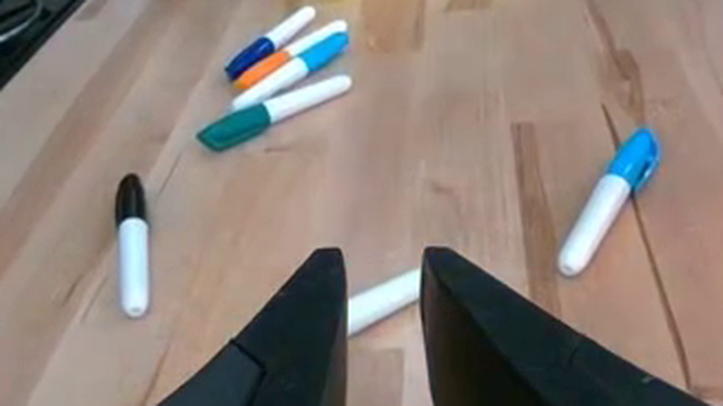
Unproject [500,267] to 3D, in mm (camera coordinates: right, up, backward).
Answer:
(52, -24, -277)

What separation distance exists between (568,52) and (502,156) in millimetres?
102

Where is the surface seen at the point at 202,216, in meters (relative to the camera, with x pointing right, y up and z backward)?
(-0.072, -0.006, -0.324)

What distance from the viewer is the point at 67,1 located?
1.889 feet

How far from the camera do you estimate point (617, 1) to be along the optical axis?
434 millimetres

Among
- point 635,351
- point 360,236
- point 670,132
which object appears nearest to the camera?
point 635,351

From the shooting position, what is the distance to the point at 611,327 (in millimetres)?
249

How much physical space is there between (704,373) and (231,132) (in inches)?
9.22

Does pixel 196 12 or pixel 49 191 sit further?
pixel 196 12

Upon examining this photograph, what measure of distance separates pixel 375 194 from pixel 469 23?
0.168 meters

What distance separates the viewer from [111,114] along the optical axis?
409mm

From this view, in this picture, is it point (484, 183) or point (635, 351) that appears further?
point (484, 183)

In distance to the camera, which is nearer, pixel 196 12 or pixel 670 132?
pixel 670 132

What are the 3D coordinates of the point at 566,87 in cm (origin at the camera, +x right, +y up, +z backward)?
(10.4, 5.9, -36.8)

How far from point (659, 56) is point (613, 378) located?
0.349 metres

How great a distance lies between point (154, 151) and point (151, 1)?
0.719 ft

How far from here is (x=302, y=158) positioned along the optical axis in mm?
349

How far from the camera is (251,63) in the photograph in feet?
1.376

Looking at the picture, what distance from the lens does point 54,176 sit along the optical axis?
1.194 feet

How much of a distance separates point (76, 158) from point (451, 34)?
0.741ft

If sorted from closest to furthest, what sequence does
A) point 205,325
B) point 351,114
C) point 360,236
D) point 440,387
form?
1. point 440,387
2. point 205,325
3. point 360,236
4. point 351,114

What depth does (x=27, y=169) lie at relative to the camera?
1.223 ft

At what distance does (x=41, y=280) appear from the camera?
30.4 centimetres
